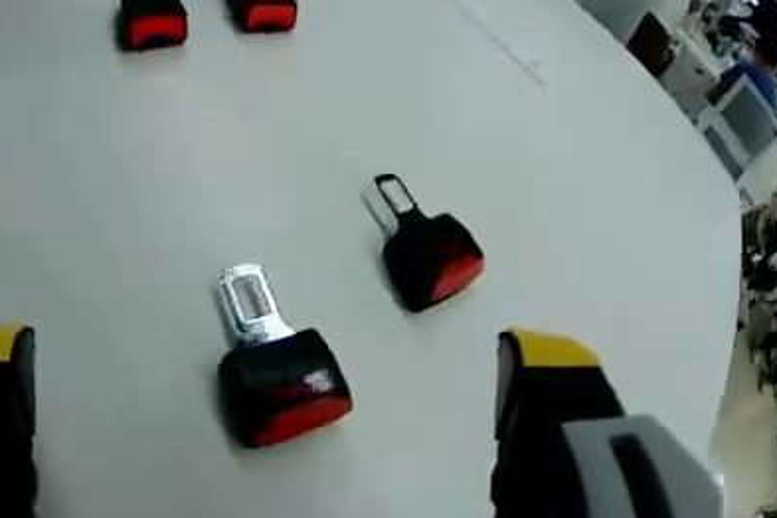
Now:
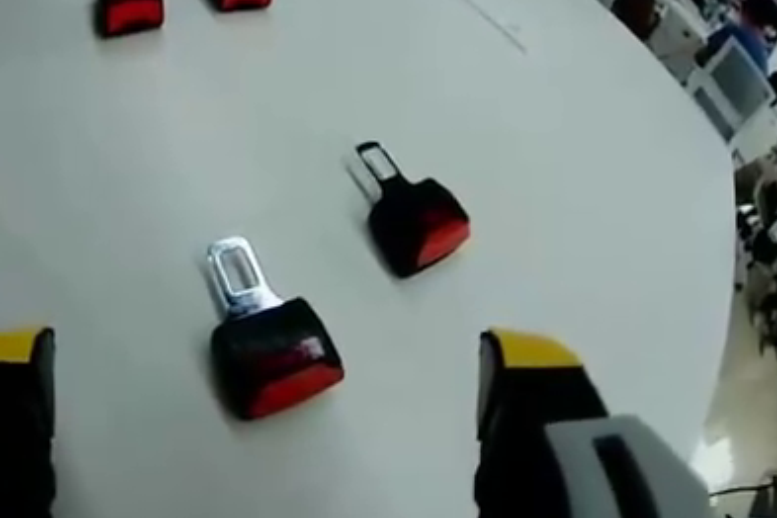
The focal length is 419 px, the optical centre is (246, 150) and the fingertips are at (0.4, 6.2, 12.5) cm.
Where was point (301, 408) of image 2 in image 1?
[308, 438]
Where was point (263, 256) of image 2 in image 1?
[277, 284]
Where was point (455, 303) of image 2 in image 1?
[467, 338]
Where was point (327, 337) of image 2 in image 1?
[337, 368]
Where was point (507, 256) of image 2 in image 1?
[520, 292]
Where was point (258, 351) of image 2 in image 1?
[268, 380]
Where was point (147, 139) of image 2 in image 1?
[165, 157]
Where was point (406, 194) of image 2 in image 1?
[422, 228]
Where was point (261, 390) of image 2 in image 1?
[269, 419]
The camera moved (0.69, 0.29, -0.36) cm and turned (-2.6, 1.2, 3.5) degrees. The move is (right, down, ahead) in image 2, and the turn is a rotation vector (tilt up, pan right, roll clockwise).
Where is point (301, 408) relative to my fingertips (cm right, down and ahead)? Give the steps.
In image 1: (308, 438)
Lens distortion: too large to triangulate
Depth by eye ~ 17.1 cm
Right of the camera ~ 2.6 cm
Down from the camera ~ 12.3 cm
Offset = (right, down, depth) - fingertips = (2.6, 12.3, 17.1) - (0.4, 6.2, 12.5) = (2.2, 6.1, 4.6) cm
Between the fingers? no
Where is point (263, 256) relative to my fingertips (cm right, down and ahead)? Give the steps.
In image 1: (277, 284)
Lens distortion: too large to triangulate
Depth by eye ~ 22.0 cm
Right of the camera ~ 1.0 cm
Down from the camera ~ 5.7 cm
Offset = (right, down, depth) - fingertips = (1.0, 5.7, 22.0) - (0.4, 6.2, 12.5) = (0.6, -0.5, 9.5) cm
Between the fingers? no
